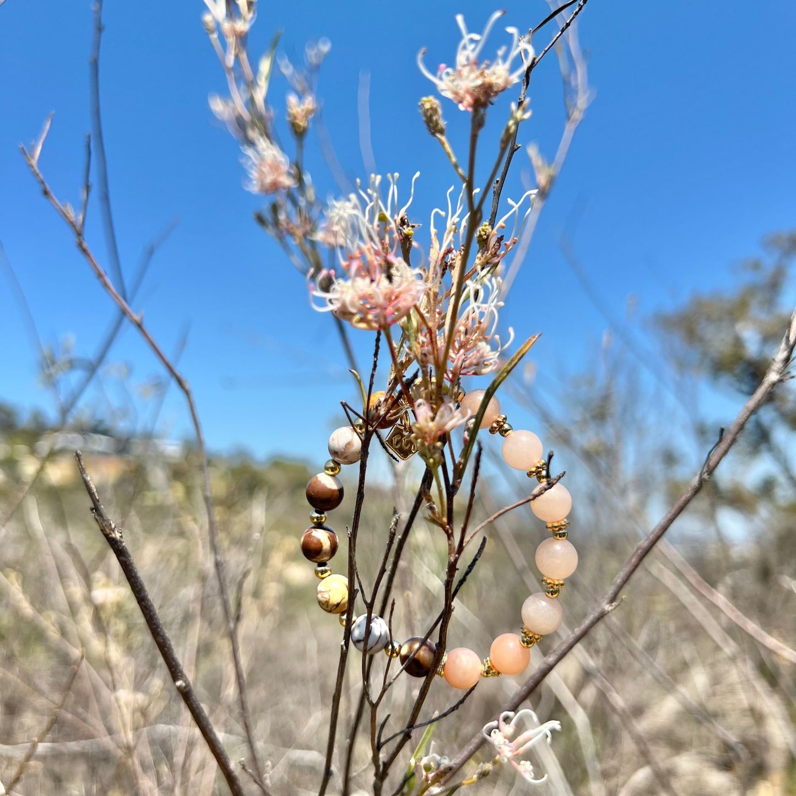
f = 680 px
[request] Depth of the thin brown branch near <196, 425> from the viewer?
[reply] 20.5 centimeters.
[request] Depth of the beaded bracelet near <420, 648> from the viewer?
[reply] 14.5 centimeters.
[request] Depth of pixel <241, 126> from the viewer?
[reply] 27.3 centimeters.
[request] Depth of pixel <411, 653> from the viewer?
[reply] 14.8 centimeters.
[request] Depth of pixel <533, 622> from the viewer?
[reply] 15.7 centimeters.
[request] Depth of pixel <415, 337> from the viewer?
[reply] 12.5 centimeters.
